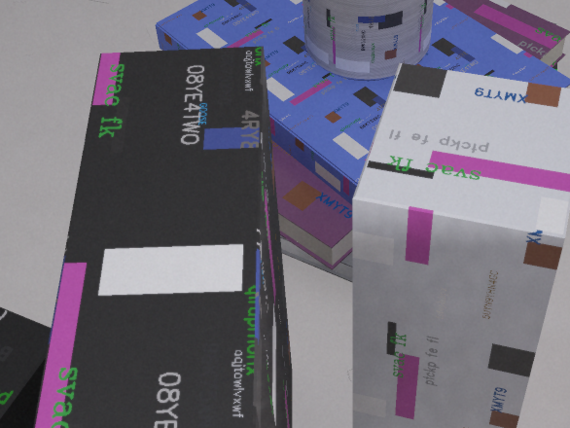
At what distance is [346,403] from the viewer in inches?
20.18

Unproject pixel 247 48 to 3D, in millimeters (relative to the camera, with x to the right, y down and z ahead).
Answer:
(-14, -60, 361)

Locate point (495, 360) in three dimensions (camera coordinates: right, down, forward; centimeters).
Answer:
(7.9, 5.5, 37.4)

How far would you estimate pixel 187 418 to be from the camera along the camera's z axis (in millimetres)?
263

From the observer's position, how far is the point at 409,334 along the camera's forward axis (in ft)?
1.24

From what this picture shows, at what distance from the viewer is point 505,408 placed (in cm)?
39.7

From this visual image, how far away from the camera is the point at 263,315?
1.006ft

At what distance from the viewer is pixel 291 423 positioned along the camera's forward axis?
491 millimetres

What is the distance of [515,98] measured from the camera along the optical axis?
356 mm

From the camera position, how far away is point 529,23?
0.63 meters

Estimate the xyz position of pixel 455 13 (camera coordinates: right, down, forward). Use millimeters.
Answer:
(104, -122, 611)

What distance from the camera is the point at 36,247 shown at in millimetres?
593
